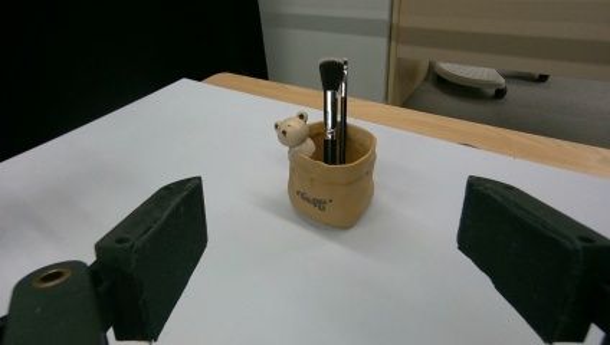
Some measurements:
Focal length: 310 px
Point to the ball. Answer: Not in frame
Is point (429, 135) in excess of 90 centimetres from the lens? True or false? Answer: False
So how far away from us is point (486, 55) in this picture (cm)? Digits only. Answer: 125.6
